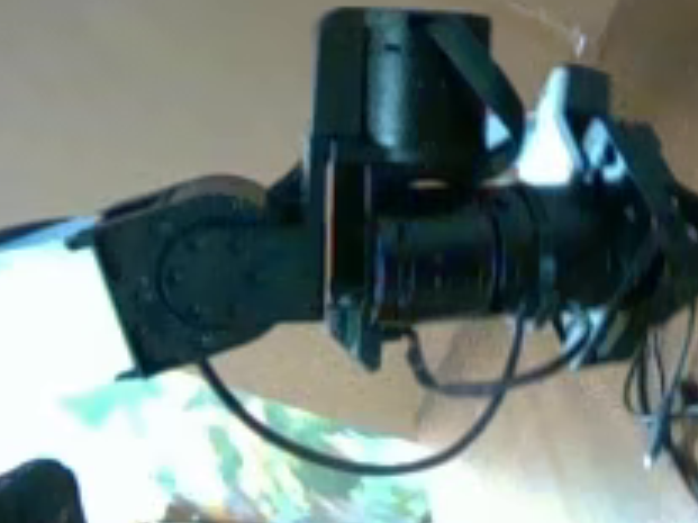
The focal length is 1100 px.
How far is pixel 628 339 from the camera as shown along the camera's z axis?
48.2 cm

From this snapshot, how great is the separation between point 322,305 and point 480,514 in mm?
424

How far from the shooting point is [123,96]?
3.037 ft

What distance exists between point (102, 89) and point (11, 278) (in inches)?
21.29

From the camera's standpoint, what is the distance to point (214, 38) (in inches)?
35.95

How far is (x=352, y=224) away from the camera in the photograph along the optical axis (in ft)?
1.380

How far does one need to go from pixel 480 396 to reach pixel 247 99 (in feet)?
1.001

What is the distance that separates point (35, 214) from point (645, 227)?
626 mm

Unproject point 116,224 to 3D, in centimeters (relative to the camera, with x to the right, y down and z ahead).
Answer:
(-7.7, -1.4, 40.7)

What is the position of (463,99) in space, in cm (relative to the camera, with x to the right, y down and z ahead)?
(4.3, -6.1, 41.7)

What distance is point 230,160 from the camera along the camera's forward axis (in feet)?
3.091

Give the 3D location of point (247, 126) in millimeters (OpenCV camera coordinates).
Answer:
(-79, -112, 936)

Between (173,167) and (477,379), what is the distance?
0.299 meters

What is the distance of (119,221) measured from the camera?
0.408 meters

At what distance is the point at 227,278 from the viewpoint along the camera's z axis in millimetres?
412

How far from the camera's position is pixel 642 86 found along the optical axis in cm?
79.2

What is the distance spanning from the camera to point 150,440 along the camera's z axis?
2686mm

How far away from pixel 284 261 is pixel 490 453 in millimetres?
454
